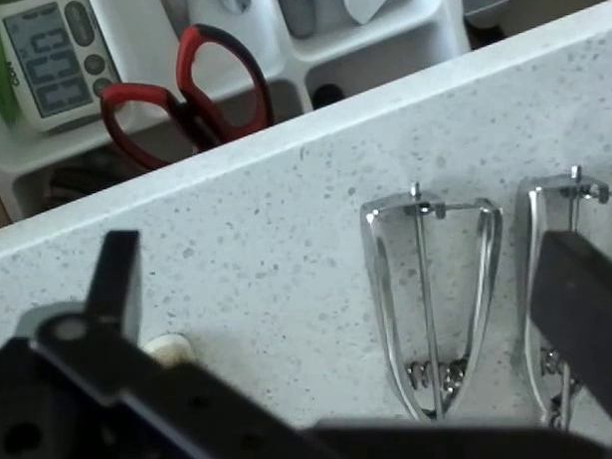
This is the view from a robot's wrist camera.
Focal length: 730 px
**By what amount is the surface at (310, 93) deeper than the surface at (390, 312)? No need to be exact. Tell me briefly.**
Just about 9 centimetres.

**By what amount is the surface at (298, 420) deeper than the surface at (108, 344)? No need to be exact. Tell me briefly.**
Just about 27 centimetres.

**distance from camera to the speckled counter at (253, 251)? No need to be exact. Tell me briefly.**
About 34 centimetres from the camera.

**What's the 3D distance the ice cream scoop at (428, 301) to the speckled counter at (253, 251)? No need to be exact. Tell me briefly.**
The distance is about 8 centimetres.

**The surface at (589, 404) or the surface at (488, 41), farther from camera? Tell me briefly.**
It would be the surface at (488, 41).

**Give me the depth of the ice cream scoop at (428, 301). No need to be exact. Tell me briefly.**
34 centimetres or so.

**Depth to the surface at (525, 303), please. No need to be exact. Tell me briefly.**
Roughly 36 centimetres from the viewpoint.

